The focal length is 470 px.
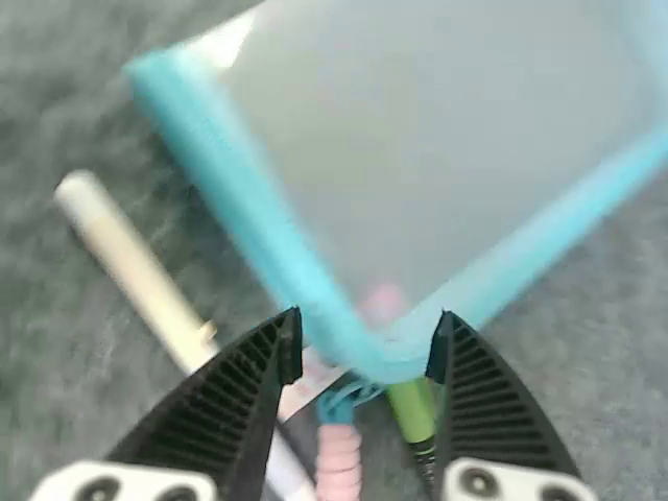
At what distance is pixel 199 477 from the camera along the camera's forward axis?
0.075 metres

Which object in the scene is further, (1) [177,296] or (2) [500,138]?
(2) [500,138]

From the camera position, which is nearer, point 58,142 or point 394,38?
point 58,142

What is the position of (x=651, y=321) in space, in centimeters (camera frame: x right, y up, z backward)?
(14.8, -3.4, -22.7)

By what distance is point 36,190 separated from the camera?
0.508ft

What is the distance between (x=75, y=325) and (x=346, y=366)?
91mm

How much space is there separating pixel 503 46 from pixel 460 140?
5.1 cm

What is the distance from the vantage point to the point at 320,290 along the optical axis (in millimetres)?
153

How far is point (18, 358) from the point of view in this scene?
152 mm

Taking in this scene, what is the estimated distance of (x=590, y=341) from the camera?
0.707 feet

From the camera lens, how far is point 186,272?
0.166 m

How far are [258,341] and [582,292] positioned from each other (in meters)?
0.163

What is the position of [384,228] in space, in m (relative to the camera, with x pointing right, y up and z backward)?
(0.017, 0.009, -0.190)

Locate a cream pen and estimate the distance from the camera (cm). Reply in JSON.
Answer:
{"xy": [137, 271], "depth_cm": 15.8}

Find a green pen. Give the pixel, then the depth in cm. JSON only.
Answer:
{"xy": [412, 408], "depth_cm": 18.0}

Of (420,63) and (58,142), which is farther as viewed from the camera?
(420,63)

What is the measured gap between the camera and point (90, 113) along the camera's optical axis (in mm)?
160

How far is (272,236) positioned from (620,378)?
0.584 feet

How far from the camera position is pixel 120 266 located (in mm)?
157
